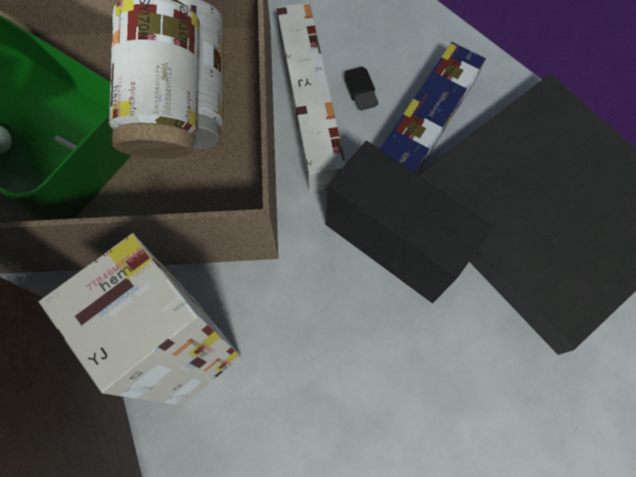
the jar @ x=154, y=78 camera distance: 43.8 cm
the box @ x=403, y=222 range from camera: 44.3 cm
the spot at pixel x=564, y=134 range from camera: 54.6 cm
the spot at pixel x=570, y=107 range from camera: 55.7 cm
